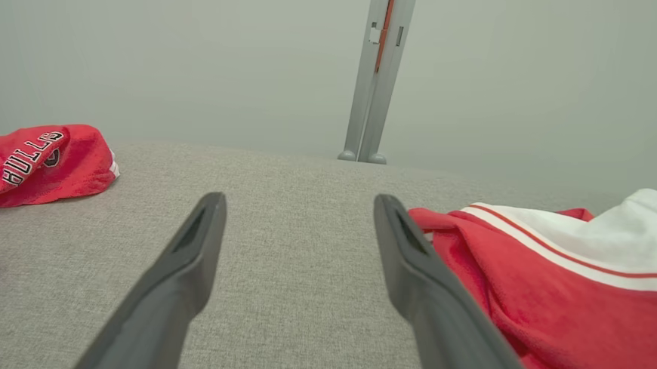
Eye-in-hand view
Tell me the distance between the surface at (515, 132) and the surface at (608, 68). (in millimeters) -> 204 millimeters
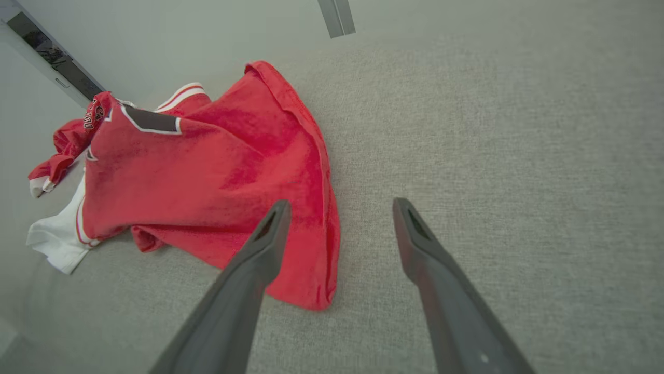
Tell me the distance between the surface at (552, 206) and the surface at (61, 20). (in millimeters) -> 1393 millimeters
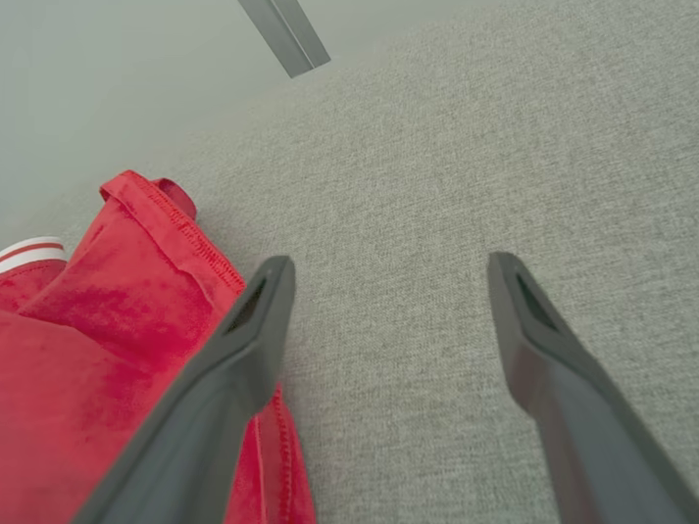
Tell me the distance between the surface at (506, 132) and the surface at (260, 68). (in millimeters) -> 625 millimeters
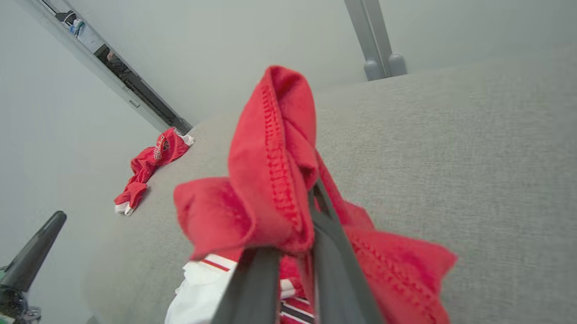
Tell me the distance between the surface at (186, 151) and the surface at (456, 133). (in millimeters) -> 544 millimeters
